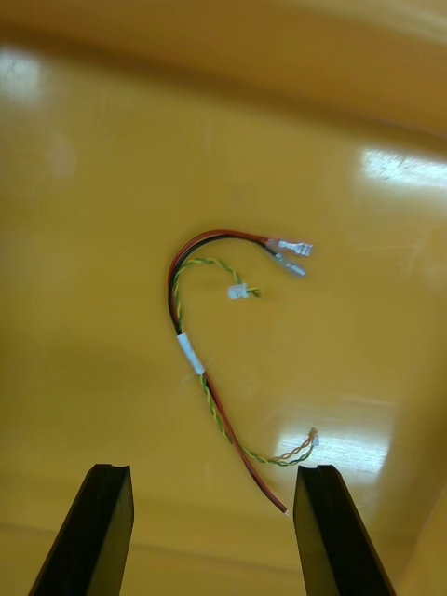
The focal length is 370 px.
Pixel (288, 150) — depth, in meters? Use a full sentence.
In this image, the depth of pixel (288, 150) is roughly 0.159 m.

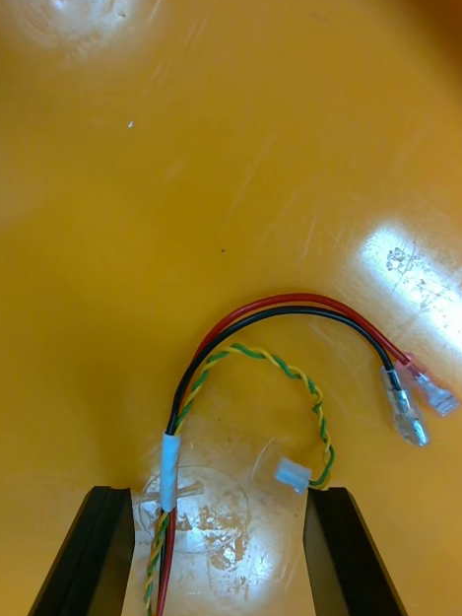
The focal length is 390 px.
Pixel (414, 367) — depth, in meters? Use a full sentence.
In this image, the depth of pixel (414, 367) is roughly 0.100 m.

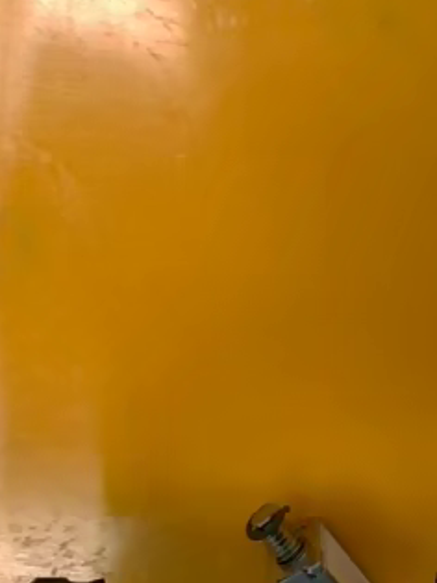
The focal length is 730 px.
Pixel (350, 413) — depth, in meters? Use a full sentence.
In this image, the depth of pixel (350, 413) is roughly 0.111 m.

